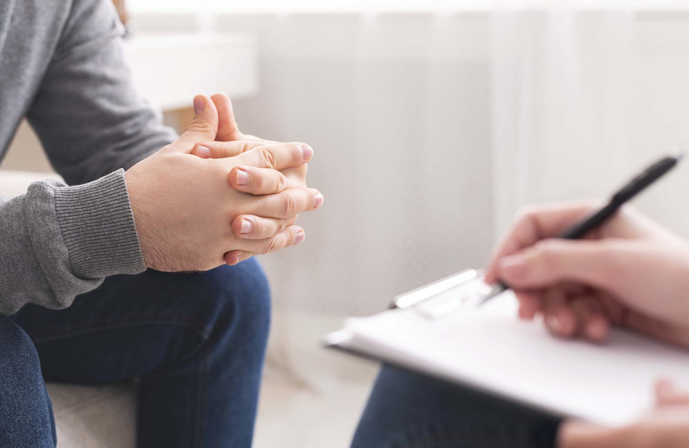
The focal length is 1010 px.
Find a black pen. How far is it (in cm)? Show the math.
Location: (608, 208)
Endpoints: (479, 304), (681, 153)
Apparent size = sqrt((681 - 479)^2 + (304 - 153)^2) = 252 px
Physical size: about 16.1 cm
Distance from the camera = focal length * physical size / apparent size = 1010 * 16.1 / 252 = 64.5 cm
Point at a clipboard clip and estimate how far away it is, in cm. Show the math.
Location: (446, 295)
Endpoints: (392, 307), (501, 289)
Apparent size = sqrt((501 - 392)^2 + (307 - 289)^2) = 110 px
Physical size: about 6.9 cm
Distance from the camera = focal length * physical size / apparent size = 1010 * 6.9 / 110 = 63.4 cm
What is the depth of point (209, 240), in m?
0.692
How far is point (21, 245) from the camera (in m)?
0.651
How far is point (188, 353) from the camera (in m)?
0.783
